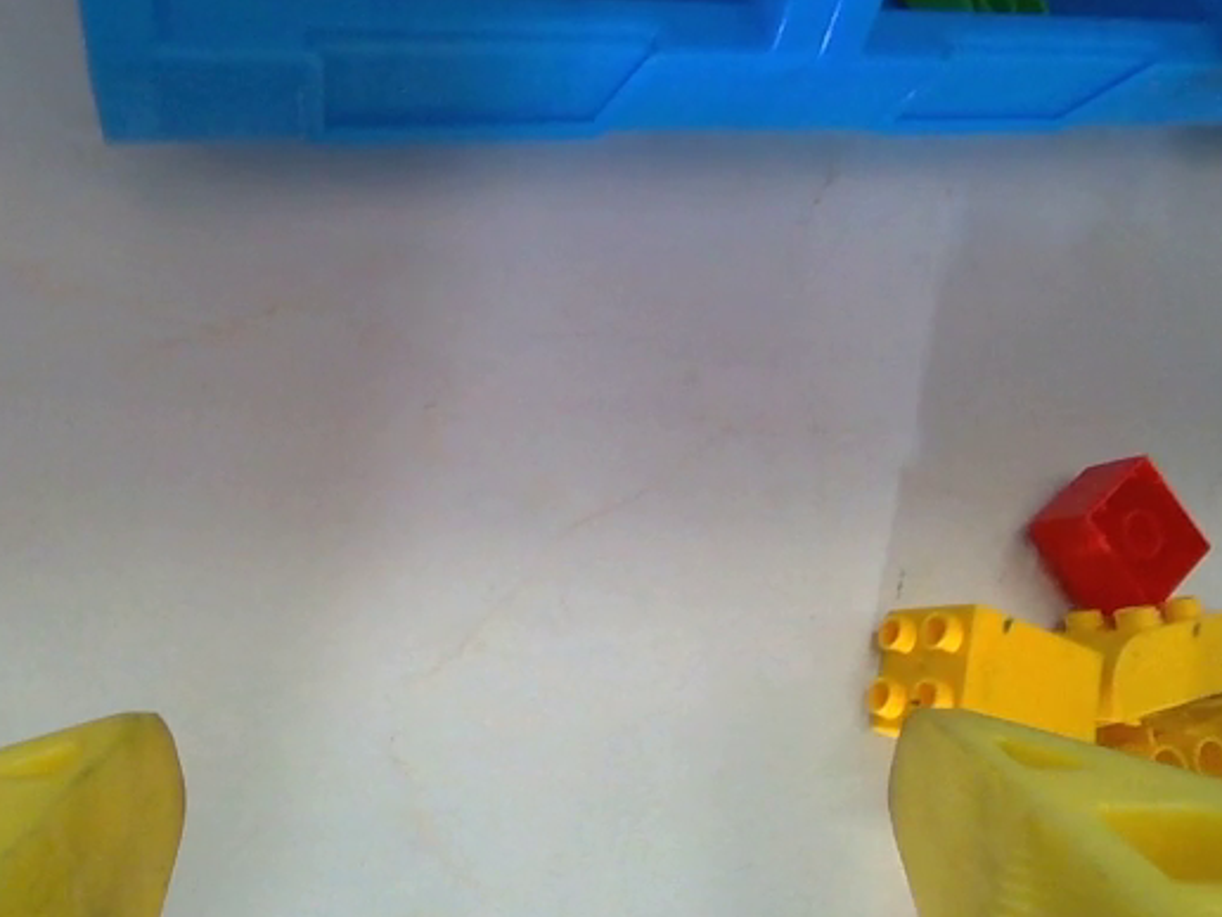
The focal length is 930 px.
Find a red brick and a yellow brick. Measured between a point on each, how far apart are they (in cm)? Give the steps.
Red brick: at (1116, 531), depth: about 24.8 cm
Yellow brick: at (957, 664), depth: about 21.5 cm
Difference in the image plane: about 6.4 cm
Depth difference = 24.8 - 21.5 = 3.3 cm
Straight-line distance = sqrt(difference in the image plane^2 + depth difference^2) = sqrt(6.4^2 + 3.3^2) = 7.2 cm
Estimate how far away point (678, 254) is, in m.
0.253
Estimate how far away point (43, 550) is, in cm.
19.0
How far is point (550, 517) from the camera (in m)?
0.224
